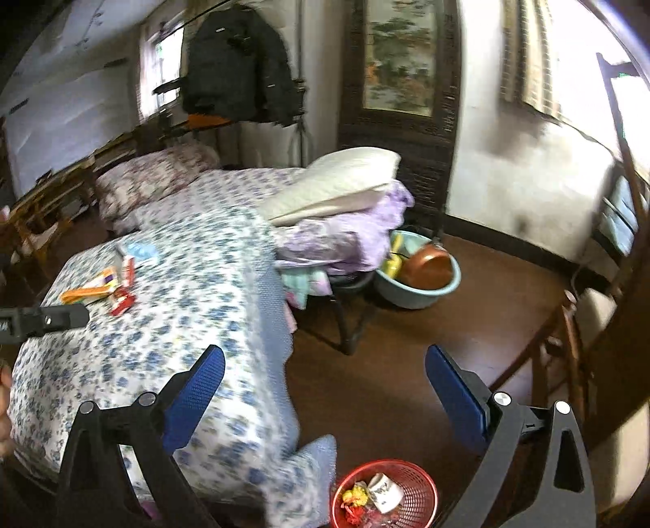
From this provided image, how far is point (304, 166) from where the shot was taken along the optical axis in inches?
54.51

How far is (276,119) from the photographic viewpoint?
3.399 ft

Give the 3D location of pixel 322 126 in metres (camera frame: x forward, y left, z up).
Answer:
(1.269, 0.021, 0.876)

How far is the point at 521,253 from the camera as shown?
1.196m

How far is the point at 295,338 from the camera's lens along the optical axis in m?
0.845

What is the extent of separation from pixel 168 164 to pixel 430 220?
5.038ft

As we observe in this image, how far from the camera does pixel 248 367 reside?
0.727 feet

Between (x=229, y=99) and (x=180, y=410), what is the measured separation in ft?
4.082

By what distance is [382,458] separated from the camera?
52.6 centimetres

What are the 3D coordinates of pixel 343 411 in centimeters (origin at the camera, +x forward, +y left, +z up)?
(64.3, -4.9, -38.4)

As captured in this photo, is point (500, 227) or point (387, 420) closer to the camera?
point (387, 420)

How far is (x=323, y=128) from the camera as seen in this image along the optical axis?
4.183ft

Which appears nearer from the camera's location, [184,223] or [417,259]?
[184,223]

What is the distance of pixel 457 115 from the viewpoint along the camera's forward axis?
0.825 meters

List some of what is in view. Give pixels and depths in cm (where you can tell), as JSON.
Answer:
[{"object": "crumpled white cup", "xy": [384, 492]}, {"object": "white pillow", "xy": [337, 183], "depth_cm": 56.6}, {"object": "orange packet", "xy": [87, 291]}, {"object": "dark jacket", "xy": [240, 65]}, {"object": "red mesh basket", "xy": [425, 487]}, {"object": "wooden chair", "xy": [561, 345]}]

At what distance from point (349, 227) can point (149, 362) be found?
0.433 m

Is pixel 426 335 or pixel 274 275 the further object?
pixel 426 335

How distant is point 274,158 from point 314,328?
1227mm
